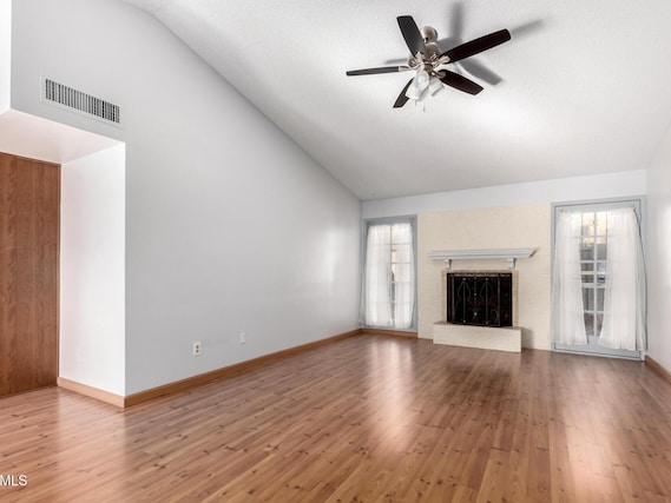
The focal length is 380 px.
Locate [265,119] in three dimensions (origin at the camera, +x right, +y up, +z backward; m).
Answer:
(-0.94, 1.78, -5.10)

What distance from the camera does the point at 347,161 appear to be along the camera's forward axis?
5.99 meters

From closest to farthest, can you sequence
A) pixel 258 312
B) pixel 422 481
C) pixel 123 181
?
pixel 422 481 → pixel 123 181 → pixel 258 312

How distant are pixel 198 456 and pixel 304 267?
350 centimetres

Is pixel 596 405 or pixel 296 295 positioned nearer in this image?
pixel 596 405

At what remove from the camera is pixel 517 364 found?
502cm

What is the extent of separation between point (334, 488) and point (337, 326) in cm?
446

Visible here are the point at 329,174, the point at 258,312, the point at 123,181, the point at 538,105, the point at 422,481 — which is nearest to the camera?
the point at 422,481

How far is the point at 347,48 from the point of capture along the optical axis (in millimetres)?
3722

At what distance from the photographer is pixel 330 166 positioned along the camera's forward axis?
626 centimetres

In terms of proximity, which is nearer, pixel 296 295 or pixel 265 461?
pixel 265 461

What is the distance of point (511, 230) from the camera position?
616 centimetres

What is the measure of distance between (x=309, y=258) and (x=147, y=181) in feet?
9.17

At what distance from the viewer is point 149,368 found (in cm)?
356

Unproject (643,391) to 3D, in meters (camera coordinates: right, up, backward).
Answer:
(3.12, -1.42, -4.00)

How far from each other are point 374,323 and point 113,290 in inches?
190

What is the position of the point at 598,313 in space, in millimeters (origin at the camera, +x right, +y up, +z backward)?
(3722, -885, -5563)

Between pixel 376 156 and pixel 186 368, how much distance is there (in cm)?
384

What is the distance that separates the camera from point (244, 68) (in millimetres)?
4274

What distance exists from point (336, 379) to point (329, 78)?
3334mm

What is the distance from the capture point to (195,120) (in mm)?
4110

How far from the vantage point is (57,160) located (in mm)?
3932

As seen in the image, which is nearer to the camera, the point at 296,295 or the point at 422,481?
the point at 422,481
